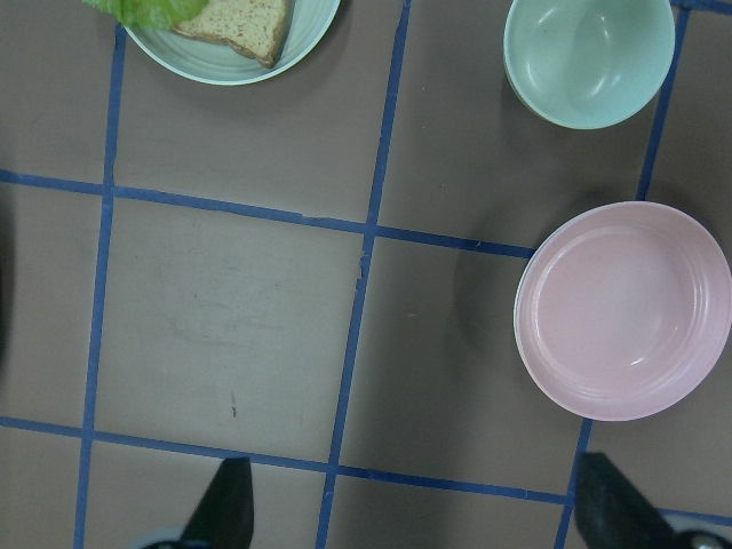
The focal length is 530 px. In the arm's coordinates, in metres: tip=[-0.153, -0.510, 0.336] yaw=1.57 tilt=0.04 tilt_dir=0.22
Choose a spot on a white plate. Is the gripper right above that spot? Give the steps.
White plate: pixel (209, 63)
Going straight down, the gripper lands at: (379, 286)
Error right in the picture ~ -0.145 m
Error up in the picture ~ 0.201 m
Picture right, in the arm's axes = (cos(yaw), sin(yaw)) = (cos(1.57), sin(1.57)) = (0.001, 1.000)
Picture up, in the arm's axes = (-sin(yaw), cos(yaw)) = (-1.000, 0.001)
Move = error right * picture right + error up * picture up = -0.145 * (0.001, 1.000) + 0.201 * (-1.000, 0.001) = (-0.201, -0.145) m
Goal = tip + move = (-0.153, -0.510) + (-0.201, -0.145) = (-0.354, -0.655) m
Distance to move = sqrt((-0.201)**2 + (-0.145)**2) = 0.248 m
Lined up (within 0.02 m)? 0.248 >= 0.02, so no
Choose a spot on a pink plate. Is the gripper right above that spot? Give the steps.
Pink plate: pixel (623, 309)
Going straight down, the gripper lands at: (379, 286)
Error right in the picture ~ 0.231 m
Error up in the picture ~ -0.025 m
Picture right, in the arm's axes = (cos(yaw), sin(yaw)) = (cos(1.57), sin(1.57)) = (0.001, 1.000)
Picture up, in the arm's axes = (-sin(yaw), cos(yaw)) = (-1.000, 0.001)
Move = error right * picture right + error up * picture up = 0.231 * (0.001, 1.000) + (-0.025) * (-1.000, 0.001) = (0.025, 0.231) m
Goal = tip + move = (-0.153, -0.510) + (0.025, 0.231) = (-0.128, -0.279) m
Distance to move = sqrt(0.025**2 + 0.231**2) = 0.232 m
Lined up (within 0.02 m)? 0.232 >= 0.02, so no
